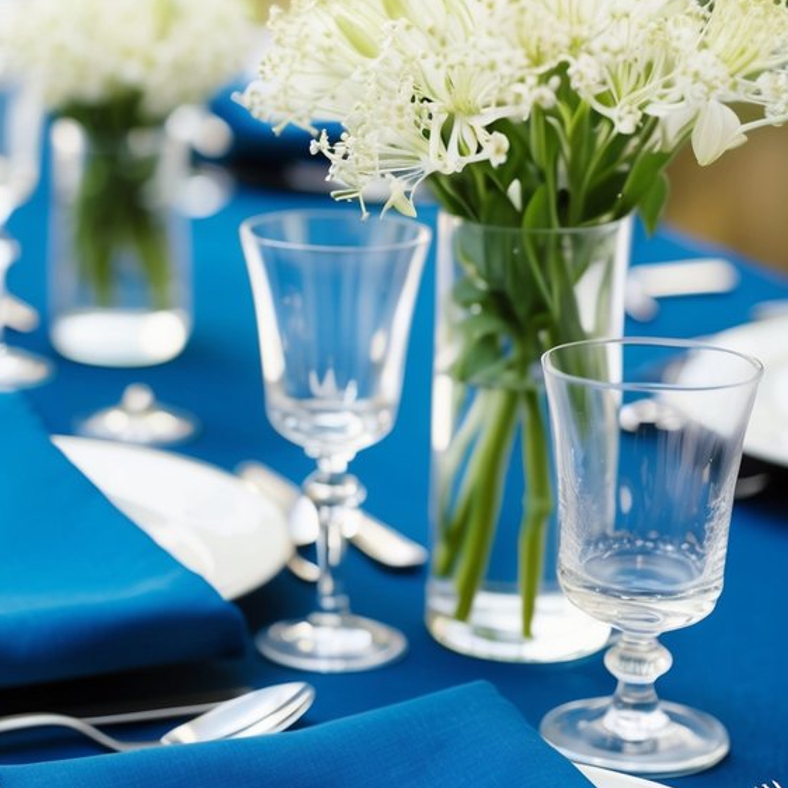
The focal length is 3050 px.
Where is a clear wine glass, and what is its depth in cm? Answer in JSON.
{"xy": [331, 389], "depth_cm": 103.7}
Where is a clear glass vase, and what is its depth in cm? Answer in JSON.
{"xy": [508, 431], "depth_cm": 102.0}
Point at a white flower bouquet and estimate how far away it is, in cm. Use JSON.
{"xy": [126, 55], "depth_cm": 130.1}
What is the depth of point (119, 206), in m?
1.34
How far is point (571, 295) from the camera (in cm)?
99.8
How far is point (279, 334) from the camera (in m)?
1.04
